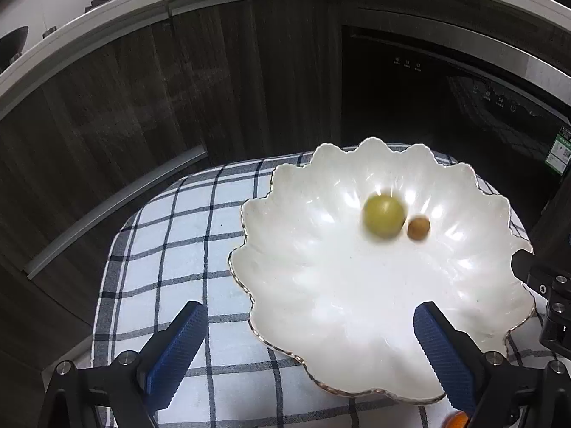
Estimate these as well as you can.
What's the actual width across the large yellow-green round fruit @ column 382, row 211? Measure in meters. 0.048 meters
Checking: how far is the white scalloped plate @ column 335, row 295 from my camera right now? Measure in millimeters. 245 millimeters
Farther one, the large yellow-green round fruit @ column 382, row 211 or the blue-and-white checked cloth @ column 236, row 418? The large yellow-green round fruit
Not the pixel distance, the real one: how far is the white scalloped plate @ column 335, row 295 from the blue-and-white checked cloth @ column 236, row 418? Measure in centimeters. 14.9 centimeters
